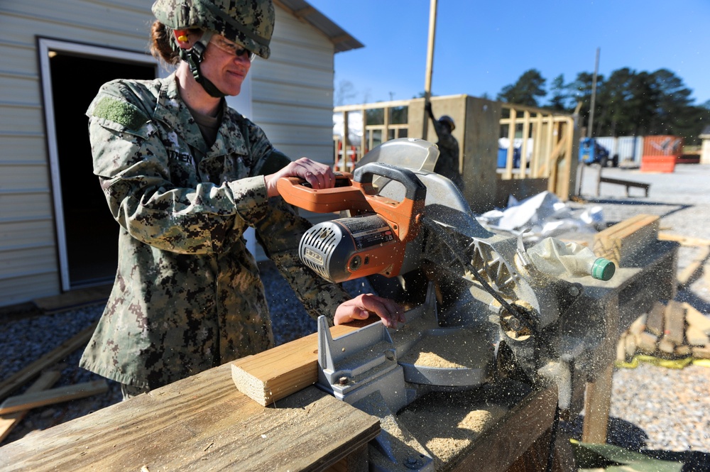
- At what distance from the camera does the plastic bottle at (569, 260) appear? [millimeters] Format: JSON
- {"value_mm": 1106}
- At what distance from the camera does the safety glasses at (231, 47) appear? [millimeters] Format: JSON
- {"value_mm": 1230}
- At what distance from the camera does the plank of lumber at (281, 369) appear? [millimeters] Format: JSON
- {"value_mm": 893}
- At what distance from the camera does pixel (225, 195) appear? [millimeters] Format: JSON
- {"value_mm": 1096}
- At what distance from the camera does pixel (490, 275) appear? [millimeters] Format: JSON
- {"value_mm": 1018}
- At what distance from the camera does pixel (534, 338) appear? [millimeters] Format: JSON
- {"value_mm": 1042}
